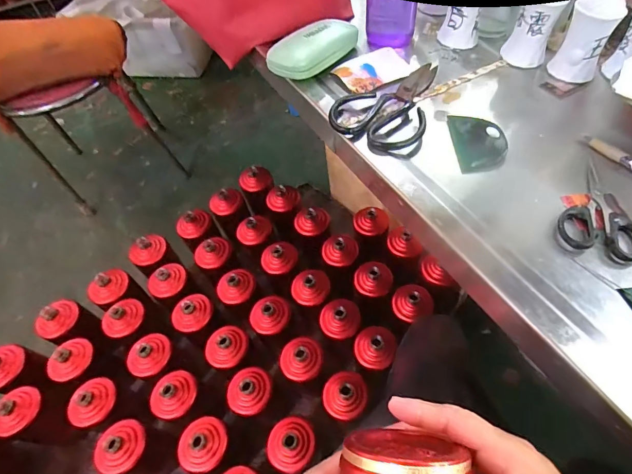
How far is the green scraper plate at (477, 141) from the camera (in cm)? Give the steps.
Endpoints: (451, 142), (508, 143)
Physical size ≈ 6.3 cm
Size in pixels = √((508 - 451)² + (143 - 142)²) = 57 px
Focal length ≈ 380 px
Depth = focal length × physical size / size in pixels = 380 × 6.3 / 57 = 42.0 cm
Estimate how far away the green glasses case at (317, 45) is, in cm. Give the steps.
Endpoints: (270, 71), (356, 27)
Physical size ≈ 13.0 cm
Size in pixels = √((356 - 270)² + (71 - 27)²) = 97 px
Depth = focal length × physical size / size in pixels = 380 × 13.0 / 97 = 50.9 cm
